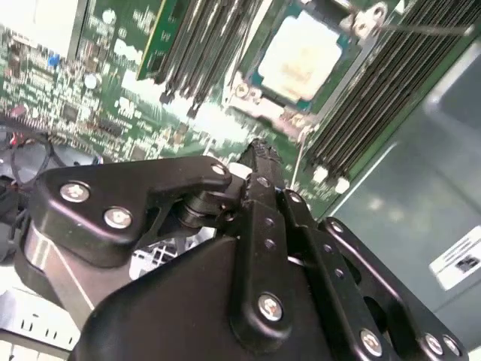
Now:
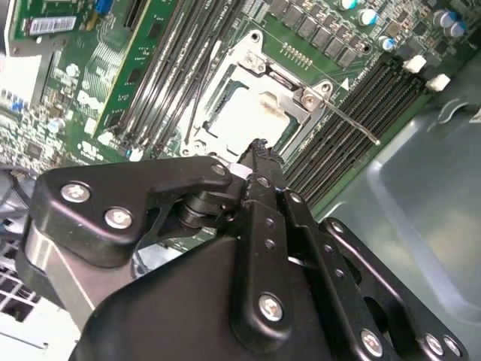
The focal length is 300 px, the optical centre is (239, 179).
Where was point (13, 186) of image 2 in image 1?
[50, 154]
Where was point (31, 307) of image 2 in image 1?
hidden
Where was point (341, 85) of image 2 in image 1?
[396, 7]
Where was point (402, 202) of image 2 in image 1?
[477, 122]
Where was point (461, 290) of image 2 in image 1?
out of view
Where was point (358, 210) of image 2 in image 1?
[420, 144]
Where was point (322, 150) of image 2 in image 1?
[375, 85]
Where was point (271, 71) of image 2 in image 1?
out of view
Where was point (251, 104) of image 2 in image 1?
[299, 35]
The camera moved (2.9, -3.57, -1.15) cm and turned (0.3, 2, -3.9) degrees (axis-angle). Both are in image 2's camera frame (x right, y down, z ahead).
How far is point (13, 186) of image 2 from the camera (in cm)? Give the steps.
Same point in image 1: (50, 154)
Lens distortion: small
Without the rotation = (50, 154) rotated by (-0.3, -2, 3.9) degrees = (37, 142)
Disparity in y = 142 - 186 = -44 px
Pixels from centre = 142 - 179 = -37 px
Depth = (focal length * move down - pixels from centre * move ahead) / disparity = (300 * (-3.57) - (-37) * (-1.15)) / (-44) = (-1071 - 42.55) / (-44) = -1113.55 / (-44) = 25.3 cm
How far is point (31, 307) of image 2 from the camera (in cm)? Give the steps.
Same point in image 1: hidden, so can't triangulate
Depth by eye ~ 23.5 cm
